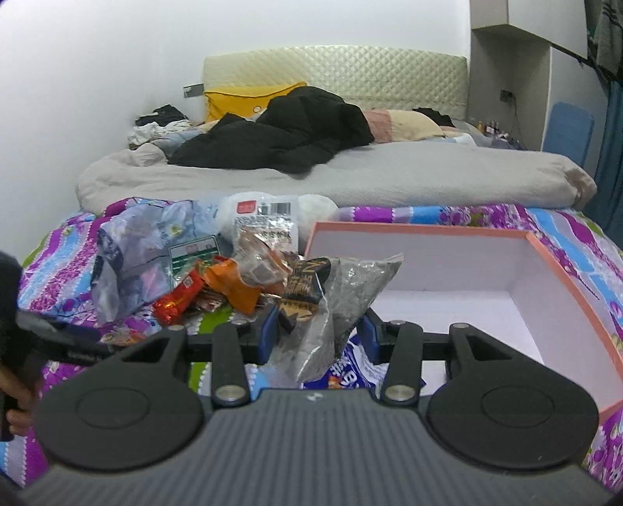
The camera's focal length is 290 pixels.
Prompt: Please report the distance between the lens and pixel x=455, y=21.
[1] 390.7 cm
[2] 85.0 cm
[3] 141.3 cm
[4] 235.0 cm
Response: [3] 141.3 cm

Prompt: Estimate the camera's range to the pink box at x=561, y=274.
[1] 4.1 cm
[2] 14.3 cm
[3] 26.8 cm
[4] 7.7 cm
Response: [3] 26.8 cm

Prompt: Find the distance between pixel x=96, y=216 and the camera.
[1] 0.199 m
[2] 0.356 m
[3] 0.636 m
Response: [3] 0.636 m

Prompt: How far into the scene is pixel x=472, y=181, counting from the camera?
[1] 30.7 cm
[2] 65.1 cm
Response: [2] 65.1 cm

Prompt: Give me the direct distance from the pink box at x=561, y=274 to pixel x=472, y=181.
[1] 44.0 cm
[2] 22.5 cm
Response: [1] 44.0 cm

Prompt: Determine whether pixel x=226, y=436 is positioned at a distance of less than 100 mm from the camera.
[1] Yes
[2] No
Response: [1] Yes

